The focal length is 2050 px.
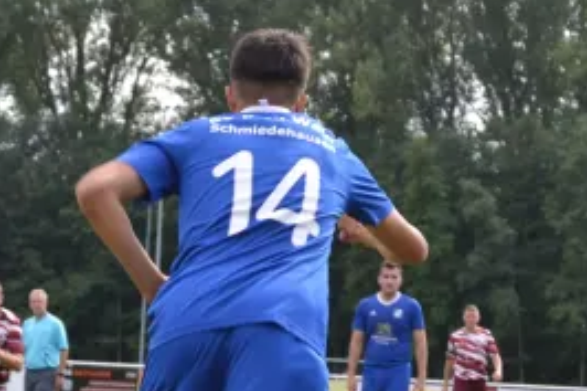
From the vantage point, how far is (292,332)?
5.94m

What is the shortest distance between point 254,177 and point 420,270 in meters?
64.5

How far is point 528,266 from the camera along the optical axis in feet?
234

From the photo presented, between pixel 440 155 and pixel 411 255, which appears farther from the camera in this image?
pixel 440 155

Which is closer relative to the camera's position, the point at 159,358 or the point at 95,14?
the point at 159,358

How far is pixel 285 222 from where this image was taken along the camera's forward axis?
6.13 metres

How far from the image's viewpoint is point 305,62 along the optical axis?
639 cm

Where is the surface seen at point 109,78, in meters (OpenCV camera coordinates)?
(-7.05, -4.47, 78.62)

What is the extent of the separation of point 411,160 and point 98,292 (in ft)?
41.3

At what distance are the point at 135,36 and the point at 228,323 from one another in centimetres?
7229

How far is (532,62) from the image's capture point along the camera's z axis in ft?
240

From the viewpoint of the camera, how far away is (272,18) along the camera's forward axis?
72892 millimetres

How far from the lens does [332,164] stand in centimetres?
630

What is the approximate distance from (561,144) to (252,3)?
495 inches

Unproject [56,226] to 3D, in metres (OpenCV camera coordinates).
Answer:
(-8.74, 1.14, 75.56)

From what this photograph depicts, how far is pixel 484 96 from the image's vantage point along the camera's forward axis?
7424 cm

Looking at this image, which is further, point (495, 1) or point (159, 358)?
point (495, 1)

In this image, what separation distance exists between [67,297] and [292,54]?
67359mm

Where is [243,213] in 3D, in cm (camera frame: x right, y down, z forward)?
(-15, 5, 610)

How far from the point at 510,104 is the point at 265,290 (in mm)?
68836

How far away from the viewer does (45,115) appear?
7717 cm
